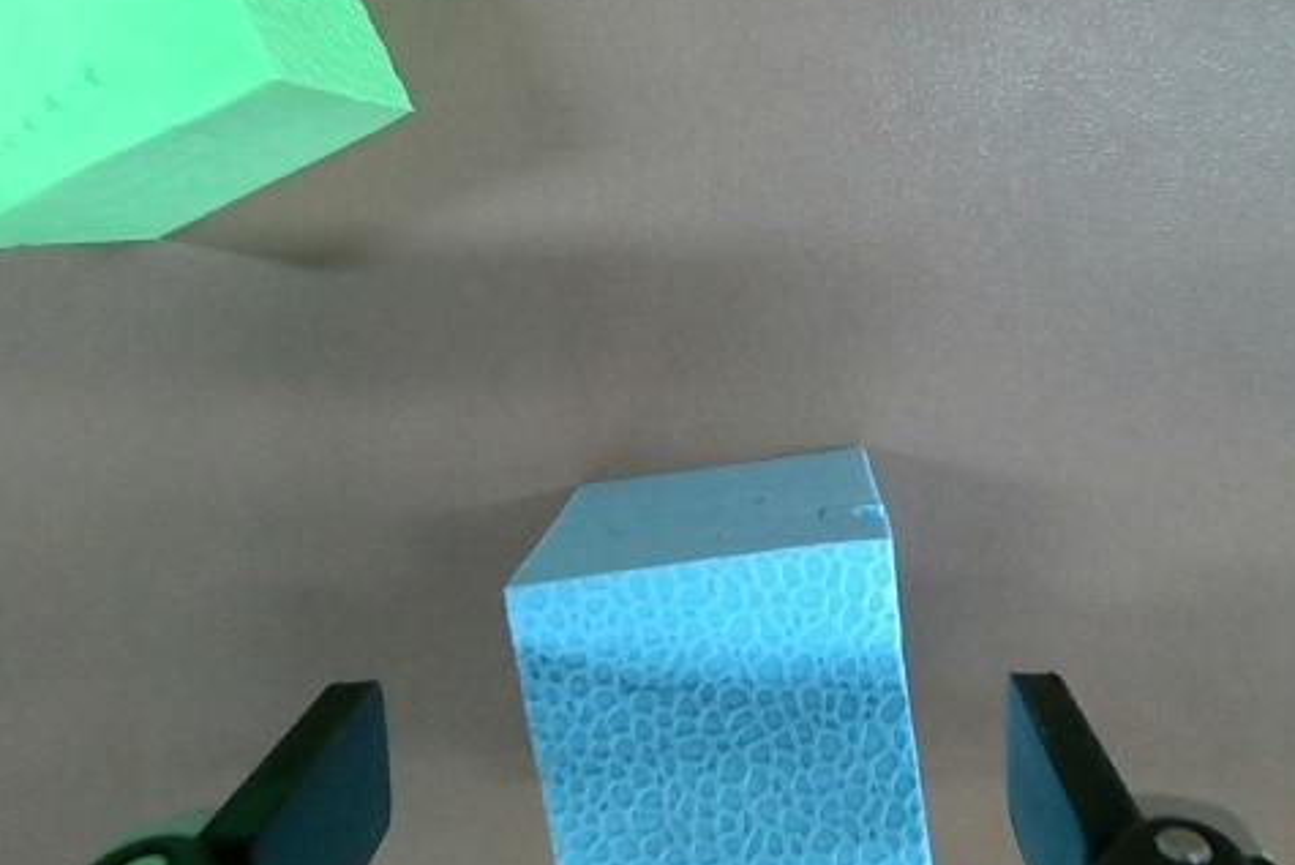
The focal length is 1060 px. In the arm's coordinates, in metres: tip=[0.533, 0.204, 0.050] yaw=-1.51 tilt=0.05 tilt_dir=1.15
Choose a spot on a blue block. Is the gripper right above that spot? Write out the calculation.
Blue block: pixel (702, 620)
Going straight down, the gripper lands at: (697, 697)
Gap right in the image ~ 0.002 m
Gap up in the image ~ 0.014 m
Image right, in the arm's axes = (cos(yaw), sin(yaw)) = (cos(-1.51), sin(-1.51)) = (0.061, -0.998)
Image up, in the arm's axes = (-sin(yaw), cos(yaw)) = (0.998, 0.061)
Move = gap right * image right + gap up * image up = 0.002 * (0.061, -0.998) + 0.014 * (0.998, 0.061) = (0.014, -0.001) m
Goal = tip + move = (0.533, 0.204) + (0.014, -0.001) = (0.547, 0.203) m
Length of the move = sqrt(0.014**2 + (-0.001)**2) = 0.014 m
Lined up (within 0.02 m)? 0.014 < 0.02, so yes
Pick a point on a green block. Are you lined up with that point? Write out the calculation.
Green block: pixel (134, 36)
Going straight down, the gripper lands at: (697, 697)
Gap right in the image ~ -0.080 m
Gap up in the image ~ 0.102 m
Image right, in the arm's axes = (cos(yaw), sin(yaw)) = (cos(-1.51), sin(-1.51)) = (0.061, -0.998)
Image up, in the arm's axes = (-sin(yaw), cos(yaw)) = (0.998, 0.061)
Move = gap right * image right + gap up * image up = -0.080 * (0.061, -0.998) + 0.102 * (0.998, 0.061) = (0.097, 0.086) m
Goal = tip + move = (0.533, 0.204) + (0.097, 0.086) = (0.630, 0.290) m
Length of the move = sqrt(0.097**2 + 0.086**2) = 0.130 m
Lined up (within 0.02 m)? 0.130 >= 0.02, so no
